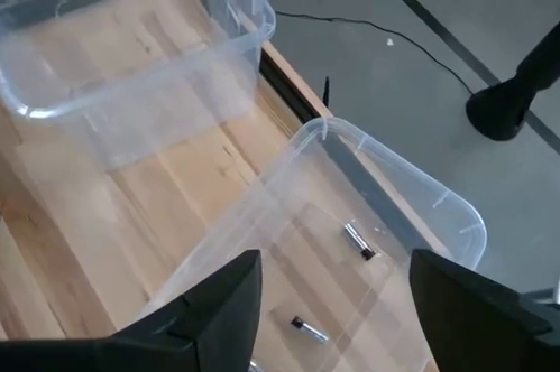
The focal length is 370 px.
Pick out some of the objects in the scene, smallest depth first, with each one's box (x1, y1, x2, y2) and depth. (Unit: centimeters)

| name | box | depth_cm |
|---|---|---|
| silver battery | [291, 316, 330, 344] | 40.0 |
| silver battery | [343, 223, 376, 260] | 44.7 |

